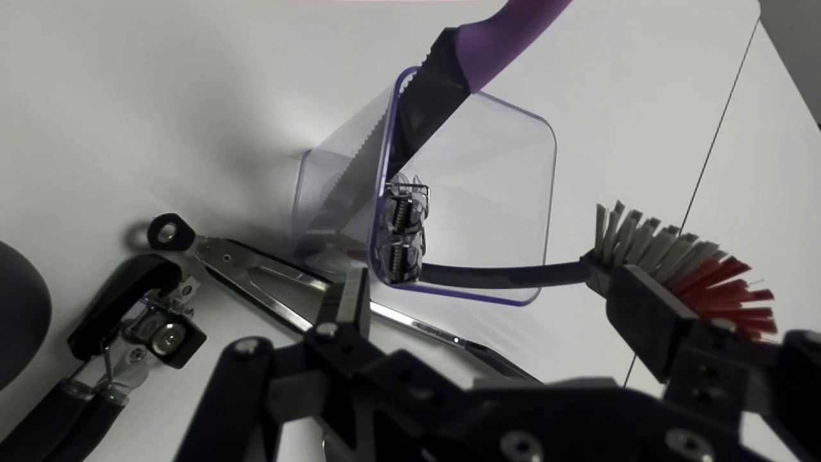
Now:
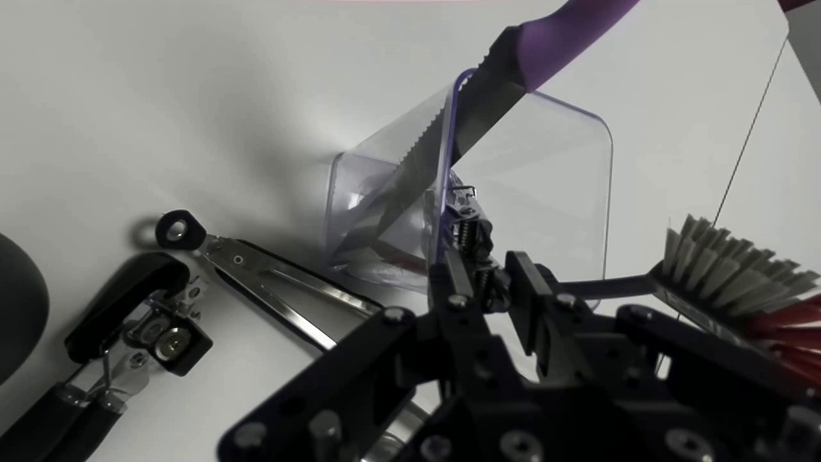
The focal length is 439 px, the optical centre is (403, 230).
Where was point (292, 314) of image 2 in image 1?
[279, 306]
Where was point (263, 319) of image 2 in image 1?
[251, 312]
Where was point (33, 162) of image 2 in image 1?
[28, 174]
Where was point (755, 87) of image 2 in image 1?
[727, 70]
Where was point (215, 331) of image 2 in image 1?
[208, 324]
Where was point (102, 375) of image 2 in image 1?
[105, 370]
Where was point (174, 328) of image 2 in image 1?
[169, 324]
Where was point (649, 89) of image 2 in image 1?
[621, 77]
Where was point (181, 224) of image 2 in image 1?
[171, 227]
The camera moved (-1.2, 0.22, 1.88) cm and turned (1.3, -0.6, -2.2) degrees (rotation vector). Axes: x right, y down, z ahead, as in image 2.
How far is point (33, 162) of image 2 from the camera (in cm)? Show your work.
Match in image 1: (28, 174)
Lens distortion: small
With the camera's turn undone = (28, 174) rotated by (-1.3, 0.6, 2.2) degrees = (39, 170)
Parallax in y = 170 - 162 = 8 px, too small to triangulate
Estimated depth ≈ 24.7 cm
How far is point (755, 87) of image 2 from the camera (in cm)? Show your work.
Match in image 1: (727, 70)
Lens distortion: small
With the camera's turn undone = (727, 70) rotated by (-1.3, 0.6, 2.2) degrees = (737, 93)
Parallax in x = 737 - 755 = -18 px
Pixels from centre = 737 - 403 = 334 px
Depth = (focal length · move right - pixels from centre · move ahead) / parallax = (439 · (-1.2) - 334 · 1.88) / (-18) = (-526.8 - 627.92) / (-18) = -1154.72 / (-18) = 64.2 cm
